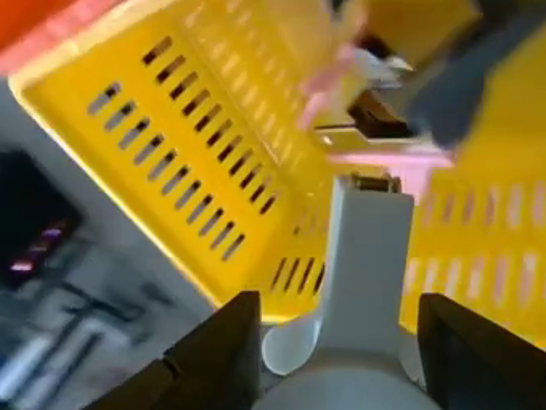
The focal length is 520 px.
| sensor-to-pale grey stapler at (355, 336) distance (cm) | 8.8 |
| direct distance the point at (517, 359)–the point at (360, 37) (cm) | 8.4 |
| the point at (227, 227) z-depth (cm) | 19.1 |
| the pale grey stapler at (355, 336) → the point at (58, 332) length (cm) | 315.2 |
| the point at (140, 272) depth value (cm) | 292.4 |
